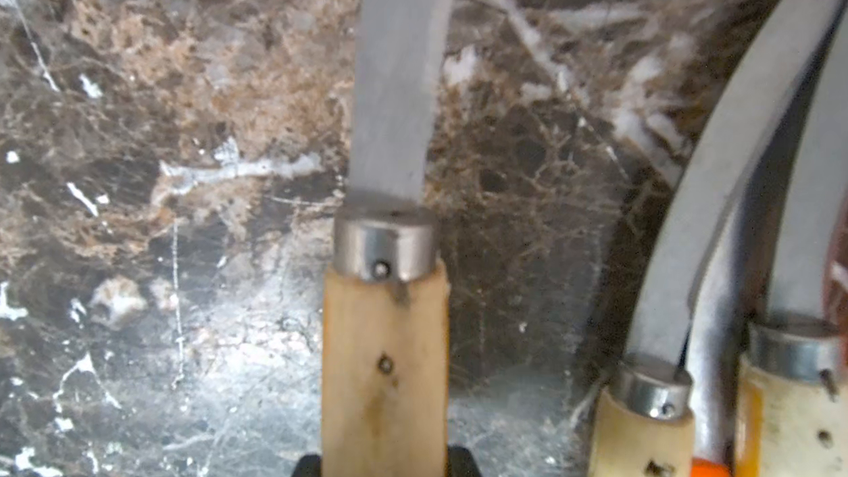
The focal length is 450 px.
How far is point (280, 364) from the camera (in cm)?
12.7
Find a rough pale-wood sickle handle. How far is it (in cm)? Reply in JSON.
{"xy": [384, 321], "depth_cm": 6.6}
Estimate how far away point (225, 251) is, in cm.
12.1
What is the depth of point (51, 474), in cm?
14.0
